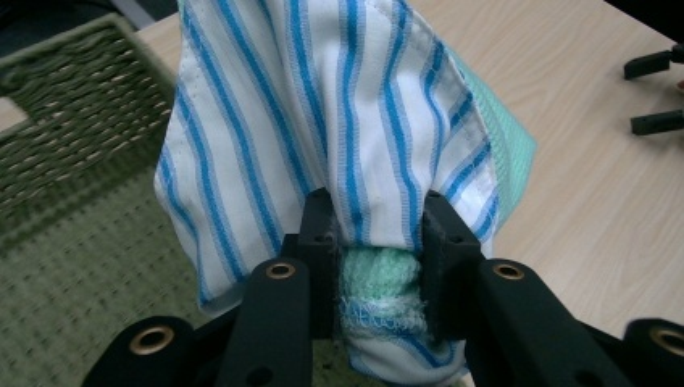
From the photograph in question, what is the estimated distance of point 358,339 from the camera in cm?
8.6

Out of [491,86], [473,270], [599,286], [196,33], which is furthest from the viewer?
[491,86]

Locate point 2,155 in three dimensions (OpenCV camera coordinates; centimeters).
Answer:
(-24.8, -2.8, 25.4)

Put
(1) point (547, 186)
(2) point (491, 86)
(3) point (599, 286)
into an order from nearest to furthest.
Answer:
(3) point (599, 286) → (1) point (547, 186) → (2) point (491, 86)

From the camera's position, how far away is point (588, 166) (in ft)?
1.18

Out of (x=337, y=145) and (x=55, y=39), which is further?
(x=55, y=39)

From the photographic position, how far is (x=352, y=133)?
9.0 centimetres

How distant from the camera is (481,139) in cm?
10.4

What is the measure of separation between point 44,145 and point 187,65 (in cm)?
24.0

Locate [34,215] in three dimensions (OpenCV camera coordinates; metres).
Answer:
(-0.254, 0.018, 0.286)

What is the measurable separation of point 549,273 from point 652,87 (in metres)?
0.29

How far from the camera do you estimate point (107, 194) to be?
299 mm

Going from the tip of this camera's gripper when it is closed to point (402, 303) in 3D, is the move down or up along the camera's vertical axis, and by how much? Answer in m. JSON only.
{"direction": "down", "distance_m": 0.020}

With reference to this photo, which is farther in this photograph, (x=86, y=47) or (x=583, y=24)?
(x=583, y=24)

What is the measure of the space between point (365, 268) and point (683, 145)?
474 millimetres

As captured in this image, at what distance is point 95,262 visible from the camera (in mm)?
274

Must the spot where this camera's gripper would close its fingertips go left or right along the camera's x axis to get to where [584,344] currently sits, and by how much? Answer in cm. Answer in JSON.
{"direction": "right", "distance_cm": 2.6}

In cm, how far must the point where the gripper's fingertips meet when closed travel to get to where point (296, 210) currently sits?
2.5

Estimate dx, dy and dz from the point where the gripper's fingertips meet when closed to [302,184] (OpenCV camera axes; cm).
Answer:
(-2.3, -1.0, 0.2)

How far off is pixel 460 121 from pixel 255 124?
0.06 metres

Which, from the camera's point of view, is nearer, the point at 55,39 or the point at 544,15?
the point at 55,39

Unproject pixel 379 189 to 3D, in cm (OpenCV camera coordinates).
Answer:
(1.0, -0.1, 8.9)

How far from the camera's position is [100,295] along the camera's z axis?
26.3cm

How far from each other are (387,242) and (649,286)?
346 millimetres

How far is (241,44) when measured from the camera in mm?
105

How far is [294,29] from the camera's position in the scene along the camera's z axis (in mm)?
91

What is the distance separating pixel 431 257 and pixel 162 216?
273mm
